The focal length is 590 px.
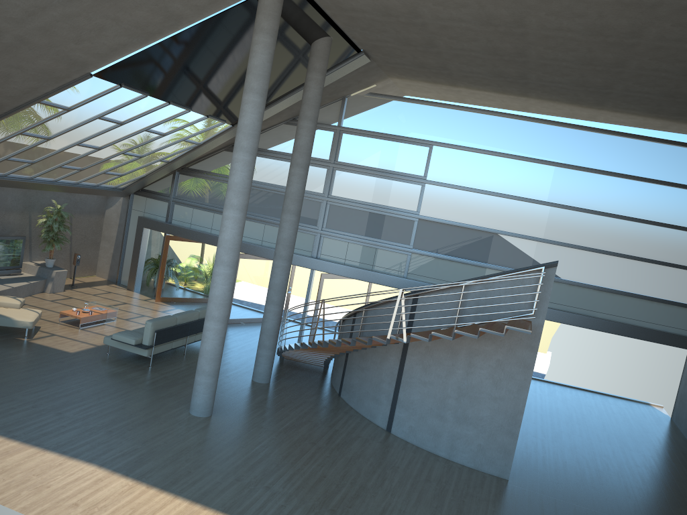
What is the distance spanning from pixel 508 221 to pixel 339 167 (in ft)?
14.7

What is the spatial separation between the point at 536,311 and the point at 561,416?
5414 mm

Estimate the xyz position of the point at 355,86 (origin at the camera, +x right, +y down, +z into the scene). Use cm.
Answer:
(31, -426, 1484)

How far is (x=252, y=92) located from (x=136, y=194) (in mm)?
10380

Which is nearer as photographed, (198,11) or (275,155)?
(198,11)

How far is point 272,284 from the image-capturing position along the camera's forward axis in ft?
38.9

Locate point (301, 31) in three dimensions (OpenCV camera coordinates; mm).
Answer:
(-763, -4107, 10824)

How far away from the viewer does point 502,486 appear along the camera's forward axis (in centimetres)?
936

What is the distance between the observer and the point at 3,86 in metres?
9.75

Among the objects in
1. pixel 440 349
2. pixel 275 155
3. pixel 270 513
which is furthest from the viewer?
pixel 275 155

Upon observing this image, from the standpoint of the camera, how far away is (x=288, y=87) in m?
13.4

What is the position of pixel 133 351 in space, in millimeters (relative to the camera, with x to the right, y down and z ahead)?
(-4152, 1848, 11745)

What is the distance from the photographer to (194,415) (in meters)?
9.82

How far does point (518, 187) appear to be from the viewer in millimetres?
14557

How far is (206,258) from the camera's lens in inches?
713

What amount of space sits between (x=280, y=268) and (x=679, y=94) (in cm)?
843

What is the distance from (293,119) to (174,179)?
421 cm

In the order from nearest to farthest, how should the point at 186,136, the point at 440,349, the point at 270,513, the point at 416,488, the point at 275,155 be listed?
1. the point at 270,513
2. the point at 416,488
3. the point at 440,349
4. the point at 186,136
5. the point at 275,155

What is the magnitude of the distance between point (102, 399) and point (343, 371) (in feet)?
15.1

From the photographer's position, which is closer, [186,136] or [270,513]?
[270,513]

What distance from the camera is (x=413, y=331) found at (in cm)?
1046

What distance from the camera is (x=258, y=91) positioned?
9.30 meters
